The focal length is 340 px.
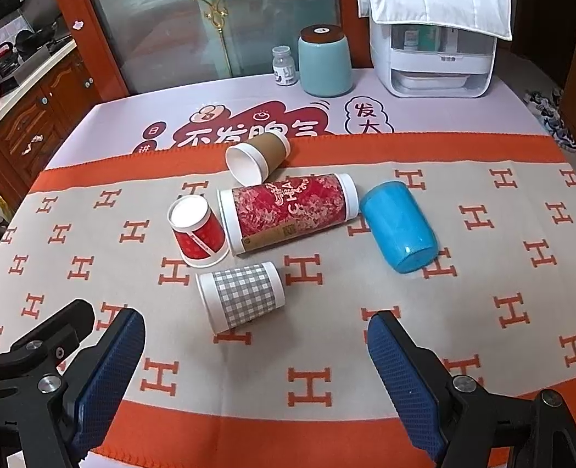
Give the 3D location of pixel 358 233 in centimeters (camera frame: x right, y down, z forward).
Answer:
(9.4, 0.0, 44.1)

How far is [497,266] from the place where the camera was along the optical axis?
1.259 ft

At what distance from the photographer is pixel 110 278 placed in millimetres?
437

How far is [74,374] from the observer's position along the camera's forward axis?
7.7 centimetres

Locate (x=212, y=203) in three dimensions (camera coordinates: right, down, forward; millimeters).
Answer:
(-114, -46, 502)

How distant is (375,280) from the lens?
39.6 centimetres

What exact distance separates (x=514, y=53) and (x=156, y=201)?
355.5 cm

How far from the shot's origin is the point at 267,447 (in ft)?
0.957

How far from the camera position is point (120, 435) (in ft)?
0.983

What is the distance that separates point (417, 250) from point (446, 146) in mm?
275

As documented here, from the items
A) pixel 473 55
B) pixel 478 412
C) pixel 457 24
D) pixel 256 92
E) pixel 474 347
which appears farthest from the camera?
pixel 256 92

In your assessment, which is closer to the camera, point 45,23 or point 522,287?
point 522,287

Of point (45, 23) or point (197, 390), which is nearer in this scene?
point (197, 390)

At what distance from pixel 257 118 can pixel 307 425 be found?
54.3cm

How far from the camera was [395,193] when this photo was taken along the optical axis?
396 millimetres

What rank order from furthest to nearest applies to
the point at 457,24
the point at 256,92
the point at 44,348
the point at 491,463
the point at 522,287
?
the point at 256,92, the point at 457,24, the point at 522,287, the point at 491,463, the point at 44,348

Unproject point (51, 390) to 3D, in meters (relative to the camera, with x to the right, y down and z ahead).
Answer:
(-0.063, 0.044, 0.068)

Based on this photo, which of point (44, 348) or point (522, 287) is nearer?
point (44, 348)

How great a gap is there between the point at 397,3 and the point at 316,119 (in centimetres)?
27.3

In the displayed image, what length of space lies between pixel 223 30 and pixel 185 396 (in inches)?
30.86

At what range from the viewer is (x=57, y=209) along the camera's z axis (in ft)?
1.800

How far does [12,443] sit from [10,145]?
165.6 cm

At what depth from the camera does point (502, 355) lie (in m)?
0.314
